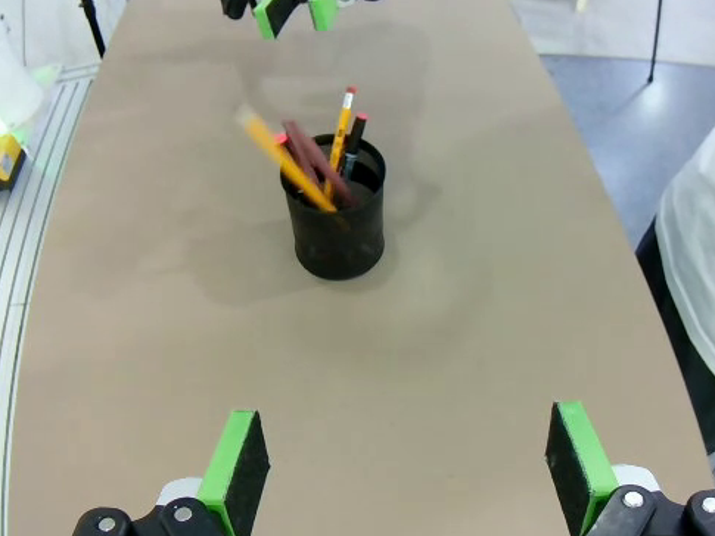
true distance the surface at x=506, y=15 to the pen holder at pixel x=341, y=226 ... 20 in.
the surface at x=562, y=84 vs the pen holder at pixel x=341, y=226 farther ... The surface at x=562, y=84.
depth reading for the reddish-brown pen at pixel x=313, y=159 ... 16 in.
distance from camera to the orange pen at pixel x=344, y=122 ... 17 in.
